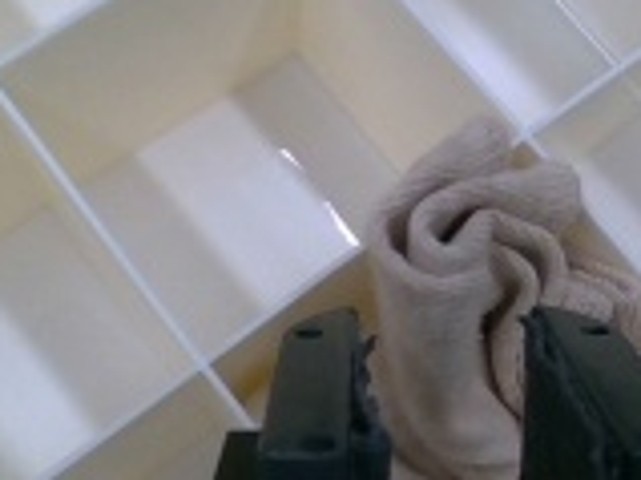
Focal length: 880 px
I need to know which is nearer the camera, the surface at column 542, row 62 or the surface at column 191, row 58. The surface at column 191, row 58
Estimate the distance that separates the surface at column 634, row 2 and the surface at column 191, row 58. 9.6 centimeters
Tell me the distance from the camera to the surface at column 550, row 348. 9.0 centimeters
